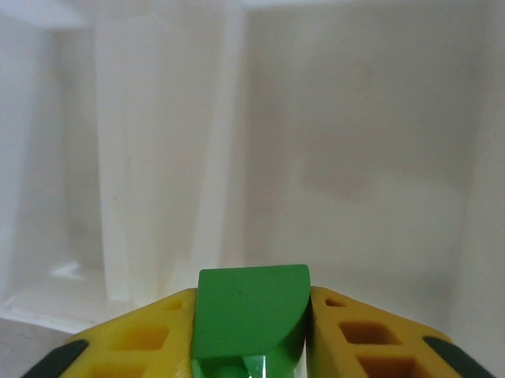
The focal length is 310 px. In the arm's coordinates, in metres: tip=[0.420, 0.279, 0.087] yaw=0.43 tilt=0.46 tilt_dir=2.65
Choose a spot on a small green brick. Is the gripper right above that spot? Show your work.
Small green brick: at (251, 316)
Going straight down, the gripper lands at: (253, 306)
Offset right in the picture ≈ 0.004 m
Offset up in the picture ≈ 0.006 m, after correcting for the viewing angle (in raw pixels, the point is below the landing spot)
Picture right, in the arm's axes = (cos(yaw), sin(yaw)) = (cos(0.43), sin(0.43)) = (0.909, 0.417)
Picture up, in the arm's axes = (-sin(yaw), cos(yaw)) = (-0.417, 0.909)
Move = offset right * picture right + offset up * picture up = 0.004 * (0.909, 0.417) + 0.006 * (-0.417, 0.909) = (0.001, 0.007) m
Target = tip + move = (0.420, 0.279) + (0.001, 0.007) = (0.421, 0.286) m
Distance to move = sqrt(0.001^2 + 0.007^2) = 0.007 m
Lined up (within 0.02 m)? 0.007 < 0.02, so yes
